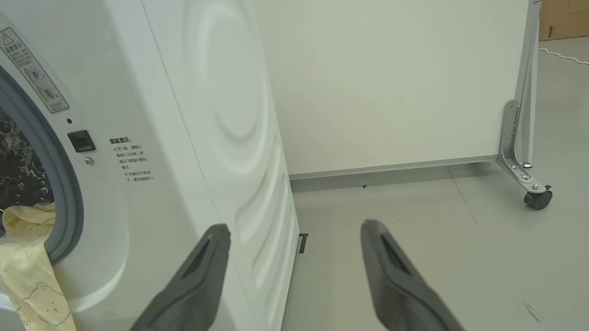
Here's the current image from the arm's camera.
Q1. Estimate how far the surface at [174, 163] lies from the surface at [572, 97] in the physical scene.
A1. approx. 57.6 inches

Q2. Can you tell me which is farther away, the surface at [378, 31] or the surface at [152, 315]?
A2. the surface at [378, 31]

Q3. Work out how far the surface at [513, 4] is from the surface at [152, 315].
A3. approx. 34.3 inches

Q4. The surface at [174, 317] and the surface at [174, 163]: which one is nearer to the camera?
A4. the surface at [174, 317]

